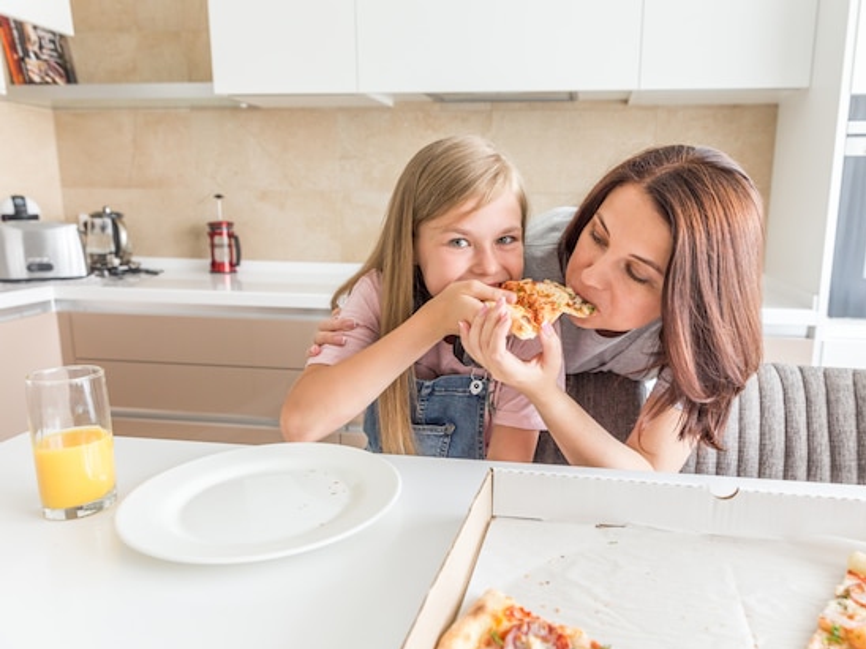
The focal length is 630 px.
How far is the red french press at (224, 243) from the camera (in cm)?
252.3
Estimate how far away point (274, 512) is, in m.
0.673
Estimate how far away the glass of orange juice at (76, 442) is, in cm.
65.6
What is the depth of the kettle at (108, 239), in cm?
248.2
